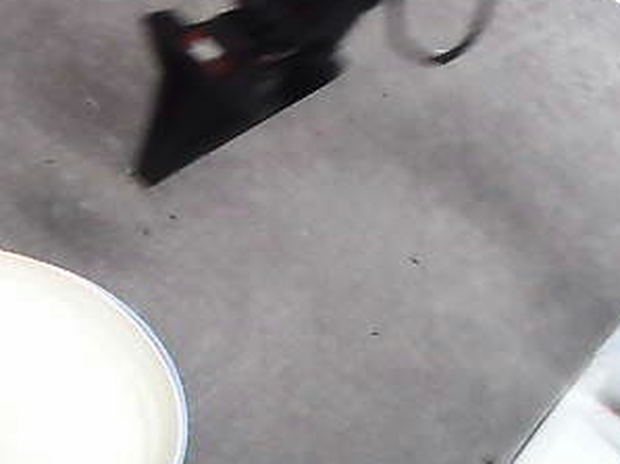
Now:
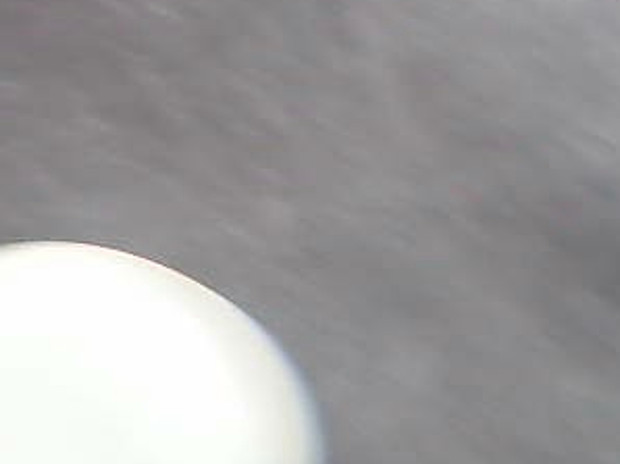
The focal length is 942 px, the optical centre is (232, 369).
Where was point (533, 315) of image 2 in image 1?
[394, 243]
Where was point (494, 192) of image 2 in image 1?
[343, 127]
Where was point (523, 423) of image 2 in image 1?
[394, 350]
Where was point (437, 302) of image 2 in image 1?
[299, 245]
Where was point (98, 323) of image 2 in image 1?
out of view
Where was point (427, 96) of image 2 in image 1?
hidden
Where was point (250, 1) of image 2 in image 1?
out of view
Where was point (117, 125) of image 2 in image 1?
out of view
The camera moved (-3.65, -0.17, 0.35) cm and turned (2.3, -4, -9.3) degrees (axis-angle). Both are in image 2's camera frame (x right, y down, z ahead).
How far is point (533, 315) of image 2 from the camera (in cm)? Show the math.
In image 1: (394, 243)
Lens distortion: small
Corrected for the turn = (394, 243) rotated by (-2.3, 4, 9.3) degrees = (477, 313)
Parallax in x = 477 − 533 = -56 px
Pixels from centre = 477 − 232 = 245 px
Depth = (focal length × move right − pixels from centre × move ahead) ÷ parallax = (942 × (-3.65) − 245 × 0.35) ÷ (-56) = (-3438.3 − 85.75) ÷ (-56) = -3524.05 ÷ (-56) = 62.9 cm
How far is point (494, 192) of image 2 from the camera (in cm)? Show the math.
In image 1: (343, 127)
Lens distortion: small
Corrected for the turn = (343, 127) rotated by (-2.3, 4, 9.3) degrees = (444, 191)
Parallax in x = 444 − 494 = -50 px
Pixels from centre = 444 − 232 = 212 px
Depth = (focal length × move right − pixels from centre × move ahead) ÷ parallax = (942 × (-3.65) − 212 × 0.35) ÷ (-50) = (-3438.3 − 74.2) ÷ (-50) = -3512.5 ÷ (-50) = 70.2 cm
